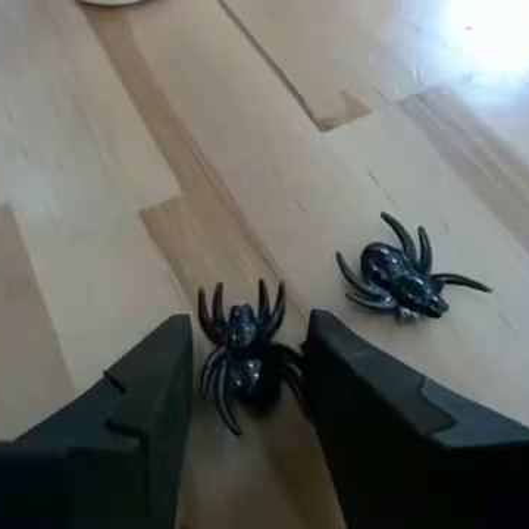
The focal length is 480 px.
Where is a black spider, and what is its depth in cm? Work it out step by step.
Location: (250, 362)
Edges: (205, 360), (295, 354)
Size in the image = √((295 − 205)² + (360 − 354)²) = 90 px
True size ≈ 1.9 cm
Distance from the camera = focal length × true size ÷ size in the image = 480 × 1.9 ÷ 90 = 10.1 cm
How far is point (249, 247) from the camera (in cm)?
11.6
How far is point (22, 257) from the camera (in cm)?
11.7
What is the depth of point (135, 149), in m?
0.130
